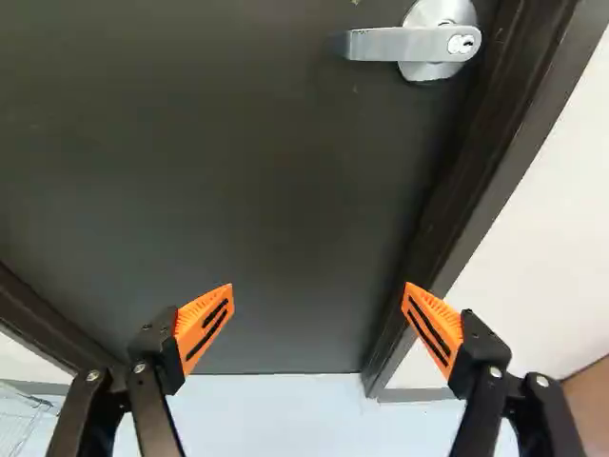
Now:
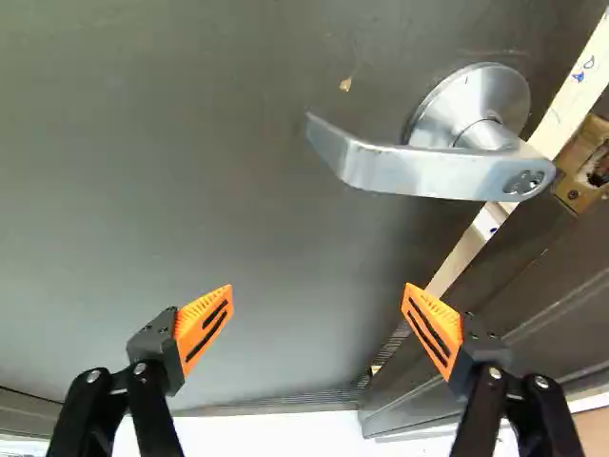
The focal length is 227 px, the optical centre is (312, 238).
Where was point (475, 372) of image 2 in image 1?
on the gripper
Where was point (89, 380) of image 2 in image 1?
on the gripper
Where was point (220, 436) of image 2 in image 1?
[229, 394]
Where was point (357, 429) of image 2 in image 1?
[361, 392]
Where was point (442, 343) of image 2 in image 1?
on the gripper
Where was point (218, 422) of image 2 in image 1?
[228, 382]
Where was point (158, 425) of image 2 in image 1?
on the gripper
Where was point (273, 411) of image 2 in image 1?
[281, 373]
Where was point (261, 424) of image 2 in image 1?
[269, 384]
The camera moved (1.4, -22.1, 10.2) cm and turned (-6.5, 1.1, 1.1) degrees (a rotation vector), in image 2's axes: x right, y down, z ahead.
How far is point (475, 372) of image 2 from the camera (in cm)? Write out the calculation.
In image 1: it moves with the camera, so can't triangulate
Depth by eye ≈ 10.7 cm
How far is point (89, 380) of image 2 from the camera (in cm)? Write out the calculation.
In image 1: it moves with the camera, so can't triangulate
Depth by eye ≈ 9.7 cm
